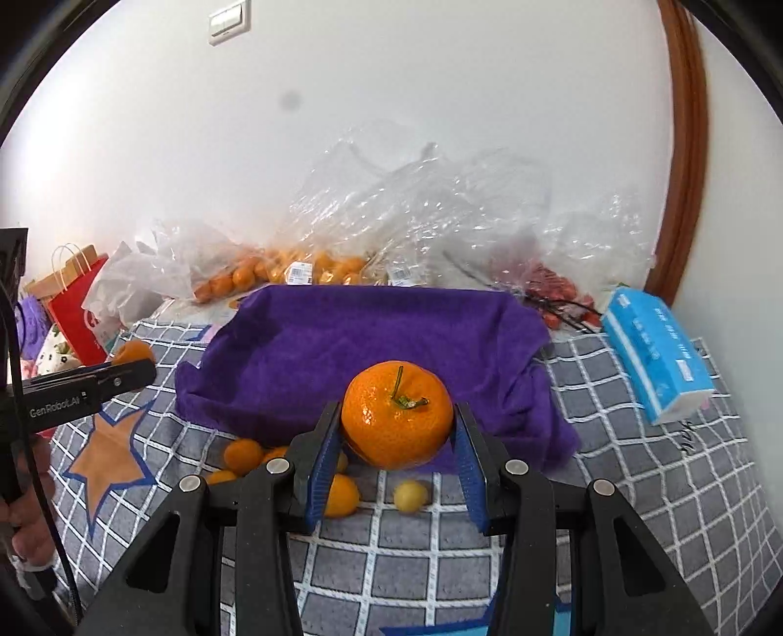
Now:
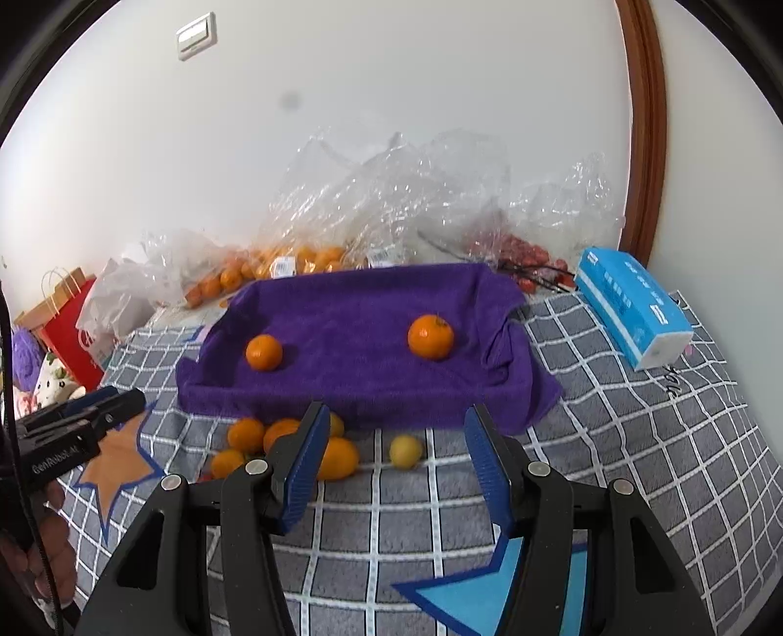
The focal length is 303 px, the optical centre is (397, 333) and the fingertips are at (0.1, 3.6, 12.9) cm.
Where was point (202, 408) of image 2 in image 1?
[199, 418]
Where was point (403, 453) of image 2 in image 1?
[406, 498]
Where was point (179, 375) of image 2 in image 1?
[178, 380]
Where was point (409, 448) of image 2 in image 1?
[413, 493]
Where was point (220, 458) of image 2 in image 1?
[215, 475]
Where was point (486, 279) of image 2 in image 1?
[511, 312]
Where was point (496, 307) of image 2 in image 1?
[519, 345]
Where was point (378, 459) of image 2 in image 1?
[380, 499]
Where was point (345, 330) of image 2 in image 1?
[357, 350]
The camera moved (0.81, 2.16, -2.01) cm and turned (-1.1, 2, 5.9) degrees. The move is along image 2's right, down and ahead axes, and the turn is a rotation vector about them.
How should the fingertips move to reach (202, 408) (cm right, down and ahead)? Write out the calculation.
In image 1: (199, 418)
Lens distortion: too large to triangulate
Depth by eye ≈ 26.0 cm
Right of the camera ≈ -20.3 cm
Down from the camera ≈ 7.8 cm
Offset = (right, down, depth) - fingertips = (-20.3, 7.8, 26.0) - (0.1, 3.6, 12.9) = (-20.4, 4.2, 13.1) cm
Would closing now pinch that exact spot? no
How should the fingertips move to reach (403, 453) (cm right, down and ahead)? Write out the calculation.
In image 1: (406, 498)
Lens distortion: too large to triangulate
Depth by eye ≈ 21.1 cm
Right of the camera ≈ 0.4 cm
Down from the camera ≈ 8.9 cm
Offset = (right, down, depth) - fingertips = (0.4, 8.9, 21.1) - (0.1, 3.6, 12.9) = (0.3, 5.3, 8.2) cm
Would closing now pinch that exact spot? no
